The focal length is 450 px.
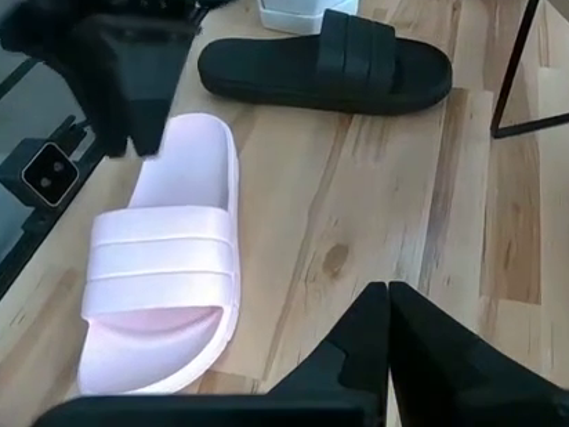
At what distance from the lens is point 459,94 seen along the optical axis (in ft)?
1.417

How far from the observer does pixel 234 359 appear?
1.028ft

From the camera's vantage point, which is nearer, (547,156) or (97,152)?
(547,156)

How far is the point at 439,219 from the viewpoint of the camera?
350mm

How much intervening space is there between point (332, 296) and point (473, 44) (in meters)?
0.337

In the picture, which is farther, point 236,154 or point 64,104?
point 64,104

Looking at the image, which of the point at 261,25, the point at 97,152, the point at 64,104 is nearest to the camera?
the point at 97,152

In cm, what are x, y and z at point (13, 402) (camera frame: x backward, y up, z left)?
(-32.5, -12.7, 18.0)

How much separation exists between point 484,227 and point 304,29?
322 mm

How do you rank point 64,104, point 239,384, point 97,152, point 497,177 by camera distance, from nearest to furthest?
point 239,384, point 497,177, point 97,152, point 64,104

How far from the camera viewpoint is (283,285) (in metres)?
0.341

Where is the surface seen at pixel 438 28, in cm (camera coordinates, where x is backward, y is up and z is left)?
(-50.3, 21.5, -17.9)

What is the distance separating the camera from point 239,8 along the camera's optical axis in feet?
1.925

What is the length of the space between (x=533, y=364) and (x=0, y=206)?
1.877 ft

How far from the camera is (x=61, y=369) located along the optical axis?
1.091 feet

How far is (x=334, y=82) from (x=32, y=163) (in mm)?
261

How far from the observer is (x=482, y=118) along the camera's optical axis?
1.338 feet

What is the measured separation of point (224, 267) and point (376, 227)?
125mm

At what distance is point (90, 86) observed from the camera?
0.846 ft

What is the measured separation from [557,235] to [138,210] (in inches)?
12.15

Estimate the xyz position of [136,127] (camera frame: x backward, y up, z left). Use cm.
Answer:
(-26.5, 4.8, 8.1)

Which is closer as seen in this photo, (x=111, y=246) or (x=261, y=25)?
(x=111, y=246)

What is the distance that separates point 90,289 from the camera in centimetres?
30.7
